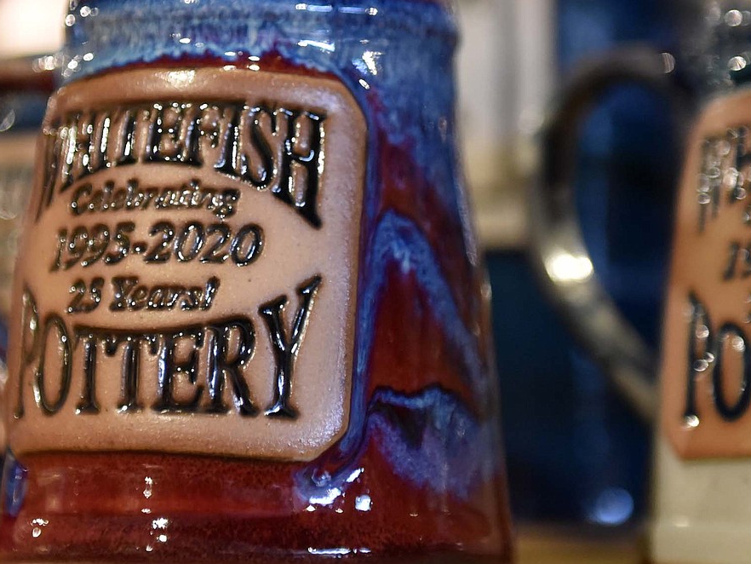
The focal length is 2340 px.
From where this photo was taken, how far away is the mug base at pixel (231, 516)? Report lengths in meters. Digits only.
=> 0.442
